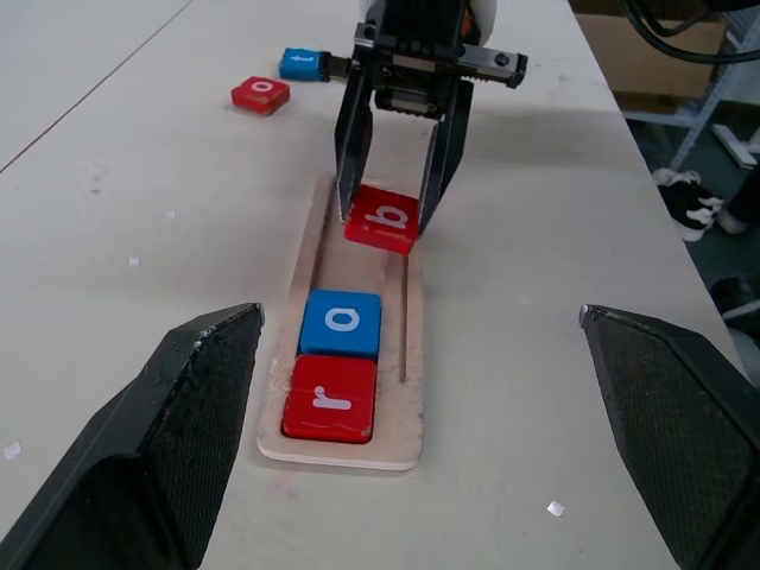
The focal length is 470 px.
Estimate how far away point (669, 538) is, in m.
0.072
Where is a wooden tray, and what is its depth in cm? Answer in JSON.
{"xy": [334, 261], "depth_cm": 22.3}
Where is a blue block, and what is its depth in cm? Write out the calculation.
Position in the image: (341, 321)
Edge pixels: (304, 320), (379, 327)
Size in the image = √((379 − 304)² + (327 − 320)²) = 75 px
True size ≈ 3.1 cm
Depth = focal length × true size ÷ size in the image = 470 × 3.1 ÷ 75 = 19.4 cm
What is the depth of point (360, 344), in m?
0.187
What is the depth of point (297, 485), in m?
0.155
